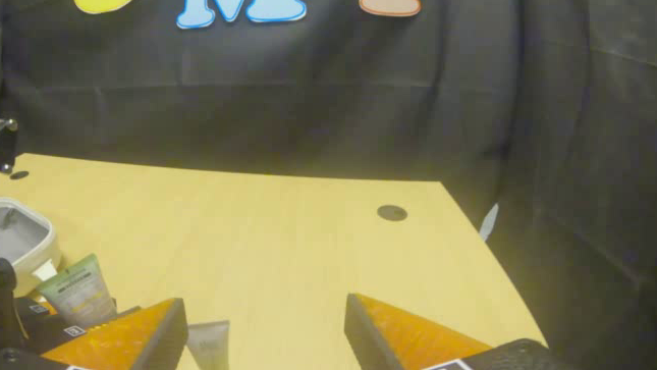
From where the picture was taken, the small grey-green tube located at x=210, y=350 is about 19.3 centimeters away.
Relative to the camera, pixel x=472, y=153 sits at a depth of 75.2 centimeters.
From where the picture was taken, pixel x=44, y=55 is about 63.9 centimeters away.
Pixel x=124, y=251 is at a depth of 39.6 centimeters.
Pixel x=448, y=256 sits 45.2 centimeters from the camera.
